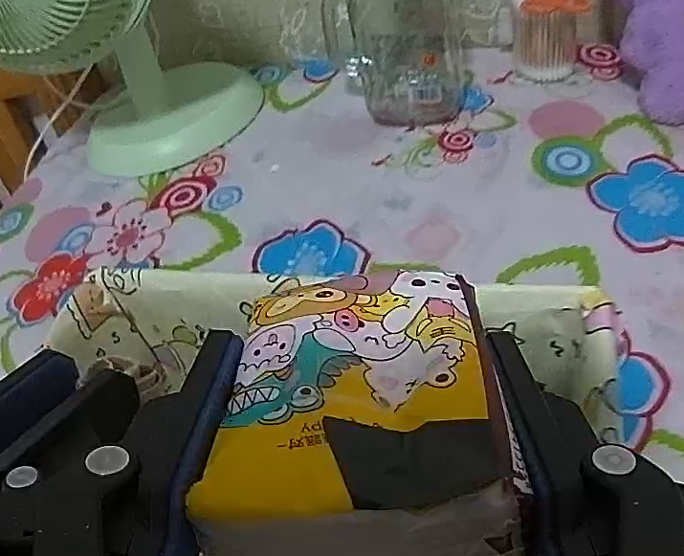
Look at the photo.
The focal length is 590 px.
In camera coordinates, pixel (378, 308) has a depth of 0.118 m.
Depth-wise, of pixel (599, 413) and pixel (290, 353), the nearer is pixel (290, 353).
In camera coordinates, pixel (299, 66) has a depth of 0.549 m.
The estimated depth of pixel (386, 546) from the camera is 0.079 m.
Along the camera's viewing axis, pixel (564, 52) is 0.430 m out.
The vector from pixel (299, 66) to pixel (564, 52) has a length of 0.255 m.
